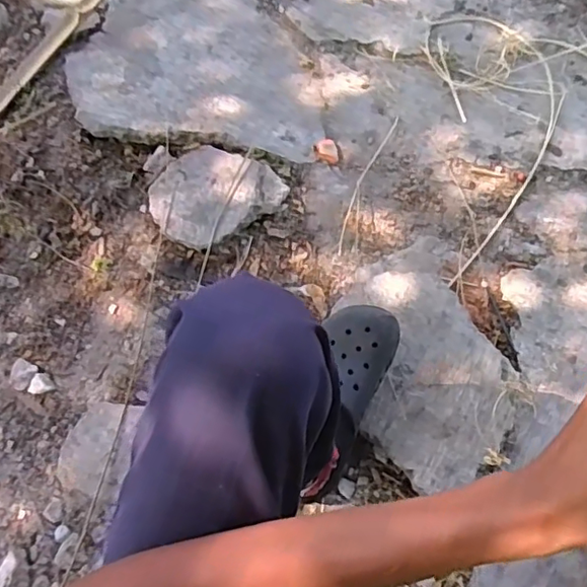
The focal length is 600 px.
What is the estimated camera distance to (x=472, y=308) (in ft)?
3.20

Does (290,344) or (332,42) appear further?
(332,42)

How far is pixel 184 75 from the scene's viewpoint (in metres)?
1.22

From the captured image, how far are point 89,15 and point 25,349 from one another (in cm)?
65.2

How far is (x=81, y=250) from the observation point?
1.10m

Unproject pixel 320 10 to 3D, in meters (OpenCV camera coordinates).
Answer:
(0.065, -0.605, 1.320)

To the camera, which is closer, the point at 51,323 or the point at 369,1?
the point at 51,323

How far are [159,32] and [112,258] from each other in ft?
1.64

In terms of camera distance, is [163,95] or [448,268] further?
[163,95]

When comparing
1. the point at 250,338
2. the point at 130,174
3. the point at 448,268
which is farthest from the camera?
the point at 130,174

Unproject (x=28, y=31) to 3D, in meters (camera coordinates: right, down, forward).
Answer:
(-0.505, -0.503, 1.247)

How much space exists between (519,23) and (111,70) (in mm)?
846

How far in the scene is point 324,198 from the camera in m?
1.10

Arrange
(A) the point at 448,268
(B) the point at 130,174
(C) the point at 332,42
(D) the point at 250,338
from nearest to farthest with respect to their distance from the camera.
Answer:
(D) the point at 250,338, (A) the point at 448,268, (B) the point at 130,174, (C) the point at 332,42

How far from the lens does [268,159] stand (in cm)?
112.7

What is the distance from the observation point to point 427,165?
112.5 centimetres

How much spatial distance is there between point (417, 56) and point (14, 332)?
3.058ft

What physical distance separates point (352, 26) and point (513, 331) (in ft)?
2.45

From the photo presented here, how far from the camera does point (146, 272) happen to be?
1.05 m

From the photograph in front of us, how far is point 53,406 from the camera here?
992mm

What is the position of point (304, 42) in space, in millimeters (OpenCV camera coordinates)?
(30, -522, 1280)

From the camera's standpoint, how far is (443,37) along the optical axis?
4.118 ft

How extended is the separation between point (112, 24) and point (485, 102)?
0.76 m
